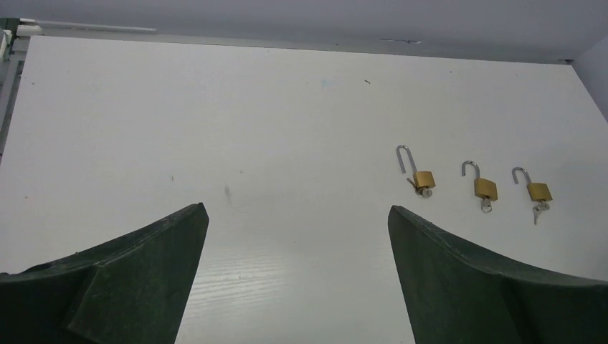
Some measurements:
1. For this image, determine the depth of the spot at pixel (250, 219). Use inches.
16.2 in.
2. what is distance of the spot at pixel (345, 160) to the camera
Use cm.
48.3 cm.
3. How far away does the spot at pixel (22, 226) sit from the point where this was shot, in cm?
34.6 cm.
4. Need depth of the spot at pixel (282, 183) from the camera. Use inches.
17.4 in.
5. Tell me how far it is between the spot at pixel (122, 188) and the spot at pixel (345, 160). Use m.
0.309 m.
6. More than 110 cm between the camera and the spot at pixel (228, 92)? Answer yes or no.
No.
